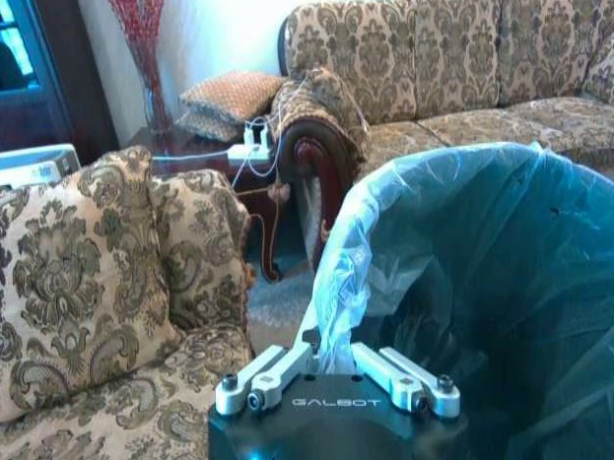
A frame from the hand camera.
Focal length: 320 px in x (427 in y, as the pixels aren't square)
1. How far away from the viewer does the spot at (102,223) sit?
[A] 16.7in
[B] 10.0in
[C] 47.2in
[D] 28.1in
[D]
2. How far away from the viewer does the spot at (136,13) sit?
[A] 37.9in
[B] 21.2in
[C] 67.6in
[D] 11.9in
[C]
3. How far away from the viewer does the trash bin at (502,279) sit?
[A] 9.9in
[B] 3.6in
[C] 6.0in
[A]
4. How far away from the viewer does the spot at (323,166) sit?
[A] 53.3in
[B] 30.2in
[A]
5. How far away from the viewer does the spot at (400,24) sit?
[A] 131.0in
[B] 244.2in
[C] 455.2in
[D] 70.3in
[D]
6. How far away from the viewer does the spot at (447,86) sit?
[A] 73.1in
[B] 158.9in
[A]
